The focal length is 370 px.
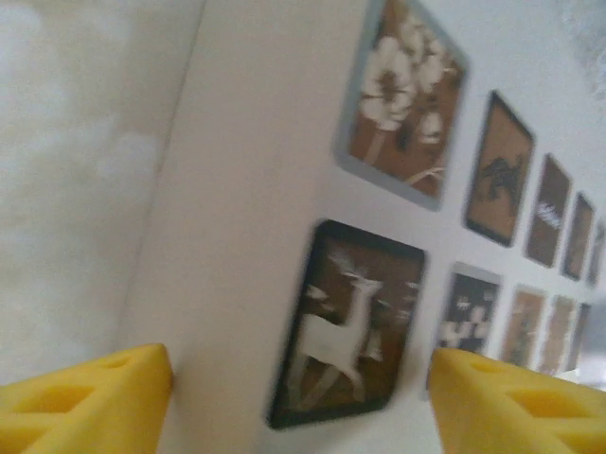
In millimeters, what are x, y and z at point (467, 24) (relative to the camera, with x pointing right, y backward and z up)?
(40, -87, 49)

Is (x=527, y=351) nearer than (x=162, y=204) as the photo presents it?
No

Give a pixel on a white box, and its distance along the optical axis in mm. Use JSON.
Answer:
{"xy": [247, 170], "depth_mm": 83}

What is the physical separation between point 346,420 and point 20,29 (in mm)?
130

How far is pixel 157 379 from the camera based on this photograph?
0.09m

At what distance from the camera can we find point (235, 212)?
0.274ft

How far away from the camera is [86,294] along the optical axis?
120 mm

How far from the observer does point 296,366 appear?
6.7 cm

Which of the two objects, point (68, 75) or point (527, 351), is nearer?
point (68, 75)

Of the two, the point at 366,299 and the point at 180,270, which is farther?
the point at 180,270

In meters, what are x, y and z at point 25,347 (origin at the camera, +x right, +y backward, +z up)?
(-0.082, -0.111, -0.035)

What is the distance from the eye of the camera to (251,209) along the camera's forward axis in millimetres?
79

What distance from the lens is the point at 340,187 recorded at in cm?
6.8

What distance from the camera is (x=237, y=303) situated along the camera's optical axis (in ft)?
0.25

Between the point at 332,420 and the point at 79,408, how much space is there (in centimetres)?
4.7

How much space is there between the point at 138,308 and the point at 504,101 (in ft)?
0.42

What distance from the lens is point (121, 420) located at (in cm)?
7.0
